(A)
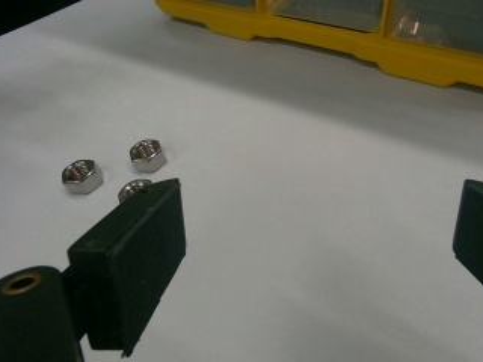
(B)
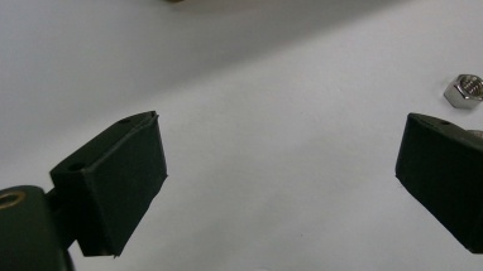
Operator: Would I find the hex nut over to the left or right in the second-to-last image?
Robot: left
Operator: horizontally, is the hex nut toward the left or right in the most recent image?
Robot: right
